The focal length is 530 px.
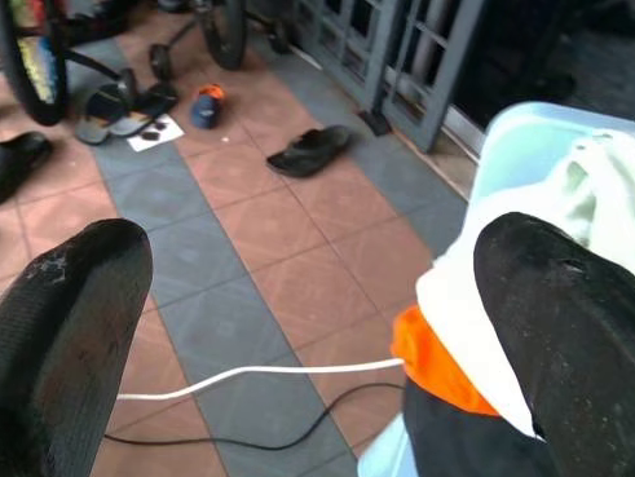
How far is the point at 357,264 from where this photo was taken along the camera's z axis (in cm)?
107.2

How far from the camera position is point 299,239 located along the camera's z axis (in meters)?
1.09

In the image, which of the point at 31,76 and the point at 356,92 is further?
the point at 356,92

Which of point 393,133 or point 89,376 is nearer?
point 89,376

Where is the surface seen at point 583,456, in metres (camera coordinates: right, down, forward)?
(0.036, 0.030, 0.074)

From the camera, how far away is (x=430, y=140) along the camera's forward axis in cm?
122.5

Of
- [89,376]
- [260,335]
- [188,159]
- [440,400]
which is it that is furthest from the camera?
[188,159]

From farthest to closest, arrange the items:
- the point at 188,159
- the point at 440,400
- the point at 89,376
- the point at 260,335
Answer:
the point at 188,159, the point at 260,335, the point at 440,400, the point at 89,376

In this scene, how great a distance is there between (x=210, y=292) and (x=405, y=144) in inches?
24.43

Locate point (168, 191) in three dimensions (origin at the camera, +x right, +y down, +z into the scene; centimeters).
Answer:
(-32.8, -10.3, 114.3)

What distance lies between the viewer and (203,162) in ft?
3.96

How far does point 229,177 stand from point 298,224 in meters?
0.20

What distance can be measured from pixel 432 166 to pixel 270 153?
14.95 inches

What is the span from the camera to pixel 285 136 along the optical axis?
50.62 inches

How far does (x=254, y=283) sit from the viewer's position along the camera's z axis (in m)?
1.02

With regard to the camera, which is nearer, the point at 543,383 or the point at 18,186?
the point at 543,383

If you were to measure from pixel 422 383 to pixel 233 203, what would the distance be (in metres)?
0.90

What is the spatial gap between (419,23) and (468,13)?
15.1 cm

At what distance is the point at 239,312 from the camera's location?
38.84 inches

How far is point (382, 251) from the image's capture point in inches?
43.15

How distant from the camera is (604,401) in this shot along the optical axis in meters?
0.07

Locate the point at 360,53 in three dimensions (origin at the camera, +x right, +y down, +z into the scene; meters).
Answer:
(0.108, -0.468, 1.323)

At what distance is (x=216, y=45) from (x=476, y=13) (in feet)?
2.31
